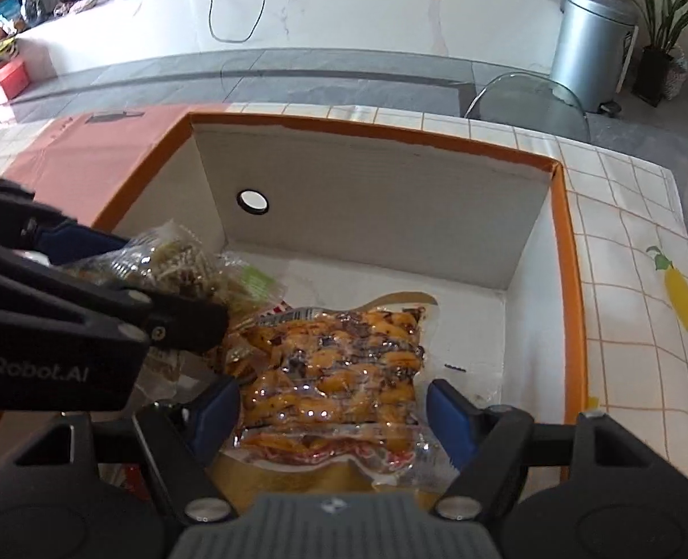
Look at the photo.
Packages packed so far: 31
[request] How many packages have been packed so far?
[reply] 31 packages
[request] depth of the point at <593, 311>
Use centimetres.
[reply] 26.3
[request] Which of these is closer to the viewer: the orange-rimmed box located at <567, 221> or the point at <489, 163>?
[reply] orange-rimmed box located at <567, 221>
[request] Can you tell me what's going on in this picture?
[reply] Black gripper jaws with blue pads reach into an open white box with orange edges that holds clear-wrapped packaged food, on a table with a checked cloth.
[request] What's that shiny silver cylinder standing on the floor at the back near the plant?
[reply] A metal trash can
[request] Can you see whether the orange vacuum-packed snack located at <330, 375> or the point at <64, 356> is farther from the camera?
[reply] orange vacuum-packed snack located at <330, 375>
